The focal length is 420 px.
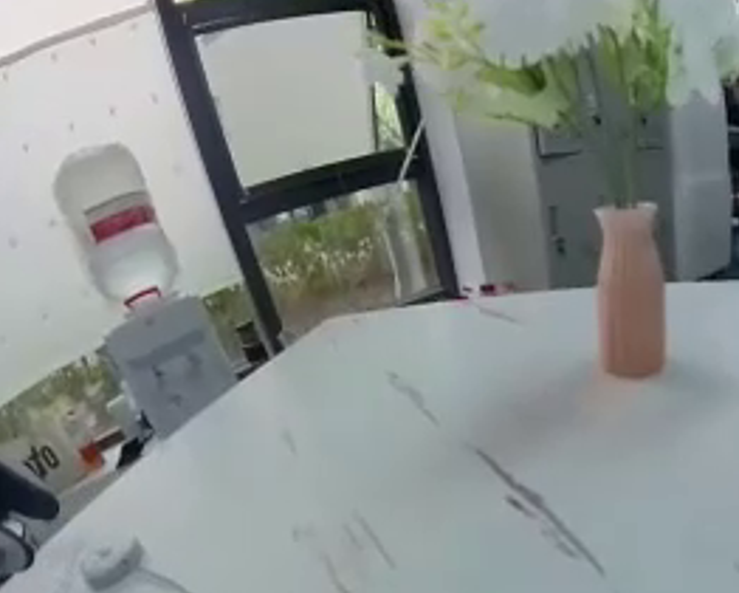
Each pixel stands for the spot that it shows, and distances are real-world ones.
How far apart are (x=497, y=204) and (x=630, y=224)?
5.108 feet

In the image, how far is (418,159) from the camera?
2.144 meters

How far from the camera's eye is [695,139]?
184.7cm

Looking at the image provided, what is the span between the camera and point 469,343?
47.8 centimetres

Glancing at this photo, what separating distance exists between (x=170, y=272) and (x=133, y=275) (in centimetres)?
11.3

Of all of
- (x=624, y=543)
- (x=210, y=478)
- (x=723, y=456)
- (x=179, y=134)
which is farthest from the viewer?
(x=179, y=134)

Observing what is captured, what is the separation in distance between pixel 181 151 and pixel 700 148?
238.2cm

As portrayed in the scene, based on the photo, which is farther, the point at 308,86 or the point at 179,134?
the point at 308,86

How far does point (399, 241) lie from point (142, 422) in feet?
4.820

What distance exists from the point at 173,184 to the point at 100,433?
1.077 meters

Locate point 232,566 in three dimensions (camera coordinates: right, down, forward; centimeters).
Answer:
(-9.3, 16.2, 22.6)

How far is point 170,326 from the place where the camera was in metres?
1.246

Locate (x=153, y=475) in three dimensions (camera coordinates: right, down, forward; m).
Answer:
(-0.229, 0.168, 0.393)

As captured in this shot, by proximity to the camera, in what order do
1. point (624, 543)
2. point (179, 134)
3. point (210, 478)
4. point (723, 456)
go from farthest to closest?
point (179, 134), point (210, 478), point (723, 456), point (624, 543)

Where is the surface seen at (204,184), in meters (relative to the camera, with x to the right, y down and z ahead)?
(-0.680, -0.483, 1.830)

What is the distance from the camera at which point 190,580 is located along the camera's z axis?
224 mm

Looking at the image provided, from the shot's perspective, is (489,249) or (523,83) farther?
(489,249)

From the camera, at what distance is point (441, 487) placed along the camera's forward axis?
0.245m

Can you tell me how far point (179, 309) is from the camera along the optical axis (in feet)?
4.121

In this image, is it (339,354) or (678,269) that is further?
(678,269)

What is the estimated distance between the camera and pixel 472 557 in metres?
0.181

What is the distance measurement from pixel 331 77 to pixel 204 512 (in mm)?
2085

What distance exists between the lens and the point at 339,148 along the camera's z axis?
6.803 feet
